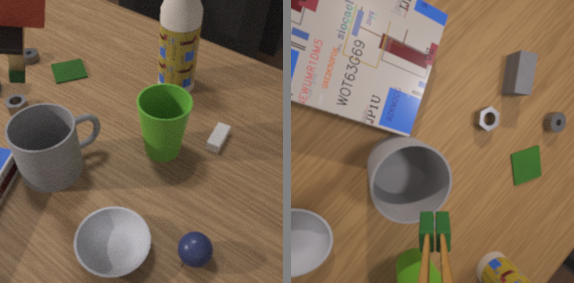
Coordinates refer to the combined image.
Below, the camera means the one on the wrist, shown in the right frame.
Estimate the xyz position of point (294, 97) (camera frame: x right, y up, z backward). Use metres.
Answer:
(-0.140, 0.044, -0.209)

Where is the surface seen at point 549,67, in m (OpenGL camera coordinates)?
(0.194, 0.122, -0.353)

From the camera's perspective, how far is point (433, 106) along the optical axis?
296 millimetres

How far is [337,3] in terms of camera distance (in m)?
0.211

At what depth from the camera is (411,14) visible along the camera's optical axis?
236 millimetres

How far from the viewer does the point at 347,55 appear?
0.220 metres

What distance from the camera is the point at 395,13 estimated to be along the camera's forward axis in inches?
9.05

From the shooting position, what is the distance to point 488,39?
0.310m

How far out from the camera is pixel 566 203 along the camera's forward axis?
41.6cm

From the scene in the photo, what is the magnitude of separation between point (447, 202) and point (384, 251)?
0.386 feet

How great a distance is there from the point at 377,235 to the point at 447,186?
14.5 centimetres

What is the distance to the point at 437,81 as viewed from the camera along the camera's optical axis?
29.3 centimetres

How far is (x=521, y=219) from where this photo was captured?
0.382 m

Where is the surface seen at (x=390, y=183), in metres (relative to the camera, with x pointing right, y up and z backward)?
(-0.059, -0.060, -0.286)
